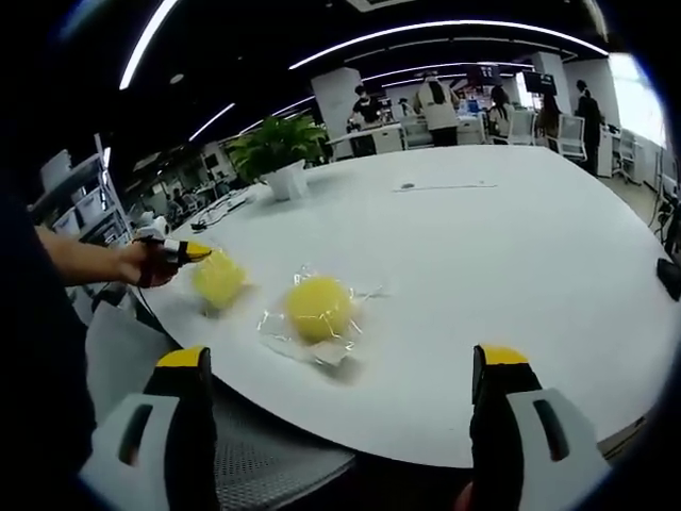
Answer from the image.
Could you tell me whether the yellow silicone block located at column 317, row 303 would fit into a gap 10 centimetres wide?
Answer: yes
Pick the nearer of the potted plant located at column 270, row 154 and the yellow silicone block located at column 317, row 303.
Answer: It looks like the yellow silicone block is nearer.
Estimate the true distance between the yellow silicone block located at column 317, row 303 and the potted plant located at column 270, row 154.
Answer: Estimated: 639 millimetres.
